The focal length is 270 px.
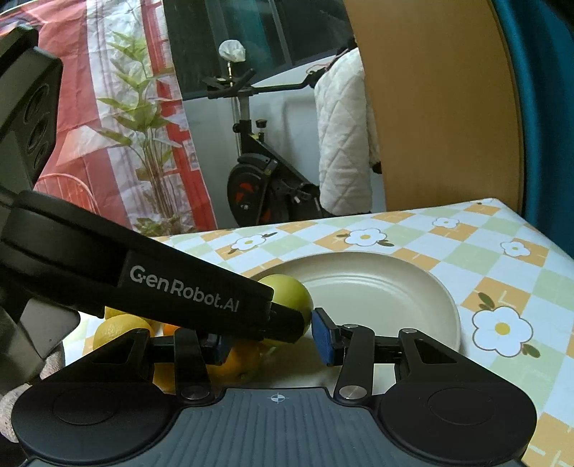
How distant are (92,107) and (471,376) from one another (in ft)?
3.926

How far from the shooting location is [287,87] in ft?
3.750

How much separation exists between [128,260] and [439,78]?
0.533 meters

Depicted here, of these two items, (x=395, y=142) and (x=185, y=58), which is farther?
(x=185, y=58)

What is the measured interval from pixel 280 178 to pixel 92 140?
83.8 centimetres

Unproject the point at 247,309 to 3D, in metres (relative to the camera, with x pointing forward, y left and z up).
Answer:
(0.077, 0.009, -0.017)

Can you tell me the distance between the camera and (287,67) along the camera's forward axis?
1251mm

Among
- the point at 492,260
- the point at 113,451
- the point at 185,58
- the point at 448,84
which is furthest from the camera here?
the point at 185,58

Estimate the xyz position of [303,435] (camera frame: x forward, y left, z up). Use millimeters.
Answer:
(45, -5, -37)

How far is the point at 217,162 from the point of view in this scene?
1545 millimetres

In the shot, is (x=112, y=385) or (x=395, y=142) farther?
(x=395, y=142)

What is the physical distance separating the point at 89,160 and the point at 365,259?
1.042 meters

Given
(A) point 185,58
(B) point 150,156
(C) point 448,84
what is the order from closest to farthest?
(C) point 448,84
(B) point 150,156
(A) point 185,58

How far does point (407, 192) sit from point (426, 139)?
0.125 metres

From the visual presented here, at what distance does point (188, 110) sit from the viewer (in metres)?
1.360

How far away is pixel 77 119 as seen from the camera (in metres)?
0.719

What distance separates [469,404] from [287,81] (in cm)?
146.7

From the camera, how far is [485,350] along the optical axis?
13.5 centimetres

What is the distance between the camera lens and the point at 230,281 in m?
0.070

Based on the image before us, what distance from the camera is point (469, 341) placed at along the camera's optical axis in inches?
5.83

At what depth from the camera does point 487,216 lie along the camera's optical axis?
0.304m

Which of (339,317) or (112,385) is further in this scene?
(339,317)

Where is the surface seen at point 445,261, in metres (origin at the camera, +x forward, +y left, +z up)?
(0.243, -0.177, -0.010)
